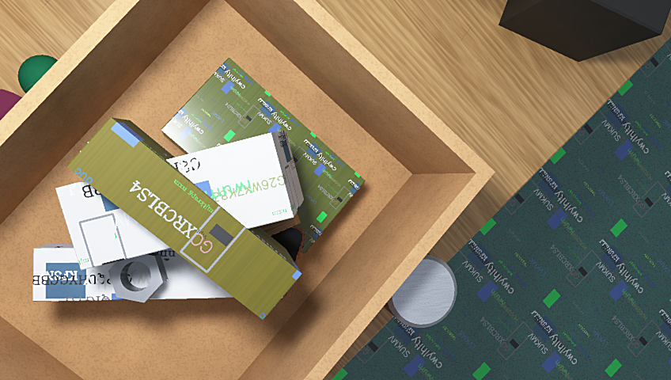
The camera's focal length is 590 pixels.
Work out how far the point at <445, 112> is from the camera's viewpoint.
A. 138 cm
B. 30 cm
C. 14 cm
D. 64 cm
Answer: D
For this image, is the camera closer to the point at <248, 132> or not, when compared with the box seen at <220, 172>?
A. No
B. Yes
Answer: A
what depth is the nut seen at <134, 291> at
A. 47 cm
B. 98 cm
Answer: A
which is deeper the point at <254, 237> or the point at <373, 324>
A. the point at <373, 324>
B. the point at <254, 237>
Answer: A
Please compute the straight-line distance between the box seen at <220, 172> and the nut seen at <134, 291>.
A. 126 cm
B. 29 cm
C. 60 cm
D. 14 cm
Answer: D
